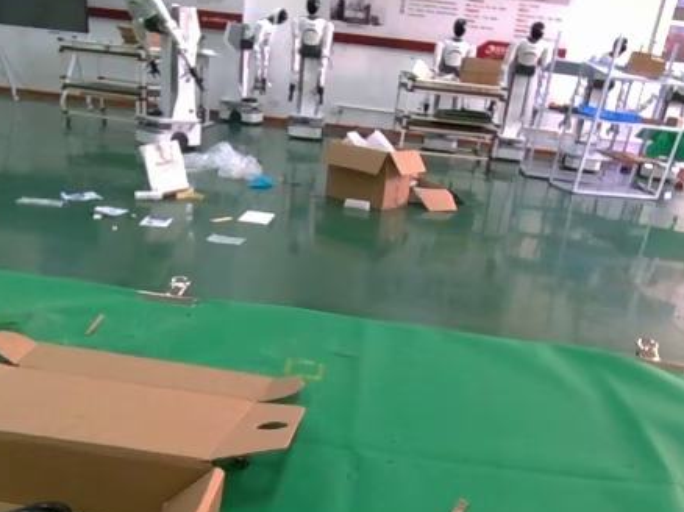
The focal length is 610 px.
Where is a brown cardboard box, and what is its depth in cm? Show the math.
Location: (370, 175)
Endpoints: (329, 171), (409, 182)
Size in the image = √((409 - 329)² + (182 - 171)²) = 81 px
Actual size ≈ 55.8 cm
Distance = focal length · actual size / size in the image = 610 · 55.8 / 81 = 420.2 cm
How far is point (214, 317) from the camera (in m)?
0.71
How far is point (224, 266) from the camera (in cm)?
296.2
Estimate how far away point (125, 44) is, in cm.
581.2
